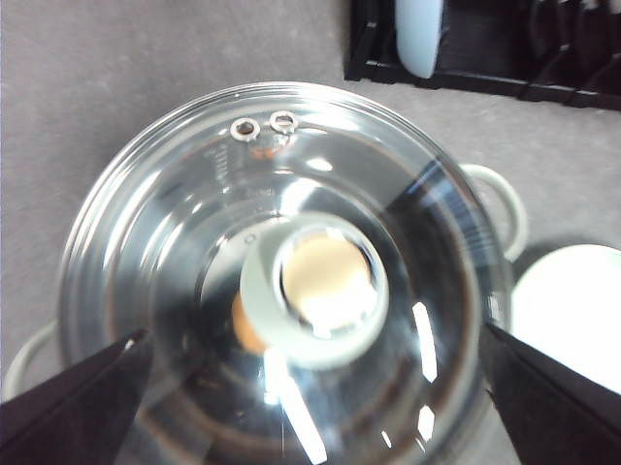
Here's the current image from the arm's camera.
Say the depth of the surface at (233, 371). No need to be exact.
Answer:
0.32 meters
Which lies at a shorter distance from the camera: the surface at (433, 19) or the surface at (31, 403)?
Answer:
The surface at (31, 403)
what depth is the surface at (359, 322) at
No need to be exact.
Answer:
0.19 meters
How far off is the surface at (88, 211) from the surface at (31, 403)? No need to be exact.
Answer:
0.17 meters
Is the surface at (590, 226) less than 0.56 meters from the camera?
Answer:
Yes
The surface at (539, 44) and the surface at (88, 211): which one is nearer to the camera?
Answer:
The surface at (88, 211)
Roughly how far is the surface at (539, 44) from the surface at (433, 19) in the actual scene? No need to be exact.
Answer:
0.19 meters
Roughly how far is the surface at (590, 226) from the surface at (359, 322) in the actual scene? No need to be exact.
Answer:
0.37 meters
